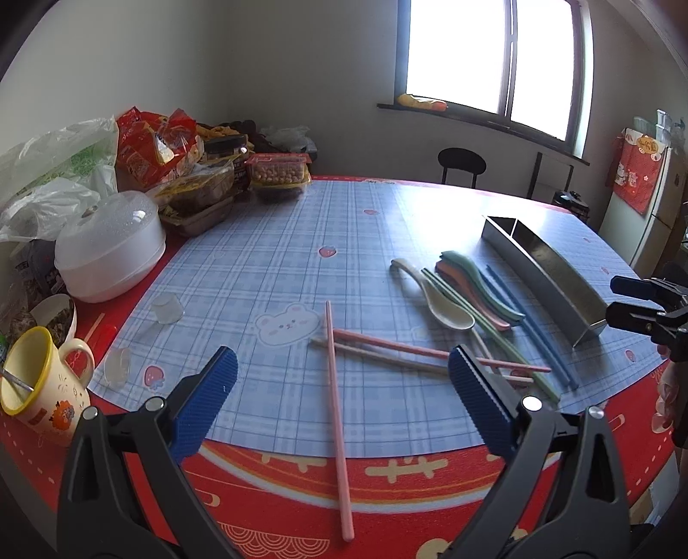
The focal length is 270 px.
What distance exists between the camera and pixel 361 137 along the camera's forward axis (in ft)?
3.993

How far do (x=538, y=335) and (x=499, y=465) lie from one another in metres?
0.171

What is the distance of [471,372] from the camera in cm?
8.9

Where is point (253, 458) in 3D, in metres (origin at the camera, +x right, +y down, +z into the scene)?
(-0.067, 0.135, 0.154)

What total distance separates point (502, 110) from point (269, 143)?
1.364m

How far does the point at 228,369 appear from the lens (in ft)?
0.336

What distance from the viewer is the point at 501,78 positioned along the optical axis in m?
1.038

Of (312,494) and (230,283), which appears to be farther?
(230,283)

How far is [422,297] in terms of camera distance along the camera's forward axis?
0.304m

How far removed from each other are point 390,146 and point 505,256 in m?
1.076

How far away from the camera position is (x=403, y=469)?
153 millimetres

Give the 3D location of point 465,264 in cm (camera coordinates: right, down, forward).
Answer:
(15.6, -1.5, 31.4)

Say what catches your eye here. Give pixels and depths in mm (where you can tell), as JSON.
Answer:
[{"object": "yellow mug", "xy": [39, 383]}, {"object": "black stool", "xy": [460, 166], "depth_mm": 1129}, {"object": "small clear cup", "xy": [168, 308]}, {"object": "cream spoon", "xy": [443, 308], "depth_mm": 278}, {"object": "white lidded container", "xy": [110, 245]}, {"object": "pink chopstick", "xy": [336, 413], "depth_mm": 186}]

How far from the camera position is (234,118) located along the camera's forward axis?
112.5 cm

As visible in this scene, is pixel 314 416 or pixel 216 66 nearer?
pixel 314 416

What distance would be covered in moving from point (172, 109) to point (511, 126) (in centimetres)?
176.7

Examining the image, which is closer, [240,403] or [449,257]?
[240,403]

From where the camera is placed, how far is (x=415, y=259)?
0.366m
